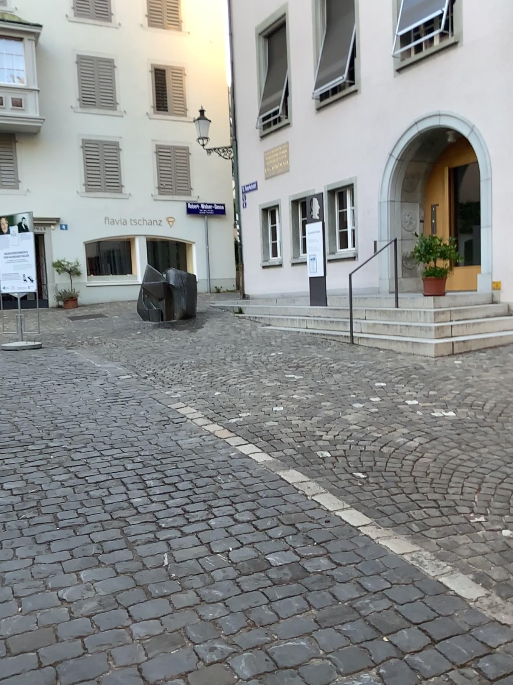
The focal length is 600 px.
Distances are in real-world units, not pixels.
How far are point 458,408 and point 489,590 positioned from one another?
2.51 meters

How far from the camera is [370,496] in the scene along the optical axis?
353cm

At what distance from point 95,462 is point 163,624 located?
200 cm

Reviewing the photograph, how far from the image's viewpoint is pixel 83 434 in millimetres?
4800

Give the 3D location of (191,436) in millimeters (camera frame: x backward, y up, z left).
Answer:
(-4716, -738, 507)

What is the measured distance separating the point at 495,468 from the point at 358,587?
174 centimetres

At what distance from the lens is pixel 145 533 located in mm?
3024

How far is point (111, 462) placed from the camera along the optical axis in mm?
4131

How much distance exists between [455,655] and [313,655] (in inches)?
19.4

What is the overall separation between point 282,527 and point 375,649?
103cm

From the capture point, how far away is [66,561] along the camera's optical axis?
2.74 m

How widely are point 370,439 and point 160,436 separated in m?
1.62

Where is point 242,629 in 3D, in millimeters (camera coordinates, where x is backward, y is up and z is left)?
(-2245, -1062, 52)

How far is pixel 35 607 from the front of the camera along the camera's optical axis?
7.86ft

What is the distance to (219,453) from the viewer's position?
172 inches

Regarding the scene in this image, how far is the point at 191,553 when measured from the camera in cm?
283

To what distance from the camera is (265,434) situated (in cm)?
465

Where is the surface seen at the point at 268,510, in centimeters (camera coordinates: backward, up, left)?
(-333, -92, -6)
